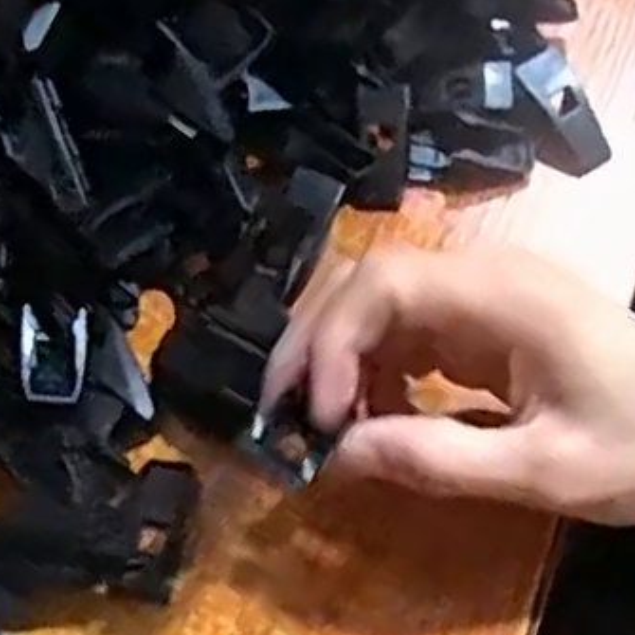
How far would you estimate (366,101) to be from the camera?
38.3 centimetres

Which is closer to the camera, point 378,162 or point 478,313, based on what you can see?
point 478,313

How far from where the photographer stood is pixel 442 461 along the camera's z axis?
0.912 feet

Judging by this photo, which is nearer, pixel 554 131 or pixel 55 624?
pixel 55 624

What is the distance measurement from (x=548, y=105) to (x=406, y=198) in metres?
0.057

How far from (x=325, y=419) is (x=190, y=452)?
0.273 ft

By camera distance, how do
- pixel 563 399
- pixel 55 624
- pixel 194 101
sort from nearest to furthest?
pixel 563 399, pixel 55 624, pixel 194 101

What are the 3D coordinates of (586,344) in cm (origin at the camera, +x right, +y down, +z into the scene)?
(6.6, 0.6, 27.4)

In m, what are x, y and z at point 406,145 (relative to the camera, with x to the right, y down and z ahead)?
(0.030, -0.058, 0.382)

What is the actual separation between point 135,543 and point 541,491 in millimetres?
128

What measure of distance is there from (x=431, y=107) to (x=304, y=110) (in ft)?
0.143

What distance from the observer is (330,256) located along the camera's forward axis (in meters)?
0.376

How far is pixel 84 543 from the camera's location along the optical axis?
0.331m

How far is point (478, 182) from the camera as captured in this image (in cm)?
38.3

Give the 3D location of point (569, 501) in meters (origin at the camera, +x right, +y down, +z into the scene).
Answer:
(0.061, 0.045, 0.272)

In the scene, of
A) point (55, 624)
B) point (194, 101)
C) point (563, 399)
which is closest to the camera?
point (563, 399)

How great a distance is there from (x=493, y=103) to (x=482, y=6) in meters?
0.036

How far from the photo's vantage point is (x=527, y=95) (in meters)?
0.382

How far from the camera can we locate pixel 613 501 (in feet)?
0.898

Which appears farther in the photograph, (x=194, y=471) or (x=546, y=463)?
(x=194, y=471)

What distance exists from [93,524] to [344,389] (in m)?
0.101

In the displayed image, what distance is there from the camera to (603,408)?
0.881ft

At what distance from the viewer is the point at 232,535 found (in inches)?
13.27
